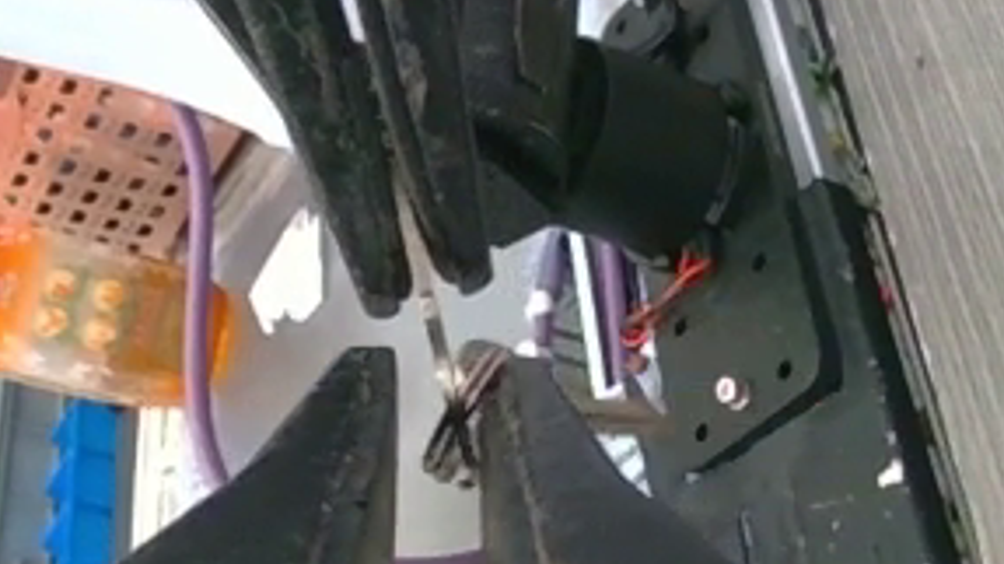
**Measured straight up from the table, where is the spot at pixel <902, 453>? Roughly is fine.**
Relative to the table, the height of the spot at pixel <902, 453> is 0 cm.

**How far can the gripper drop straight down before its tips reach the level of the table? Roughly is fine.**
To bring its tips level with the table, the hand must descend 24 cm.

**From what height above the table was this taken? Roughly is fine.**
The camera is 30 cm above the table.

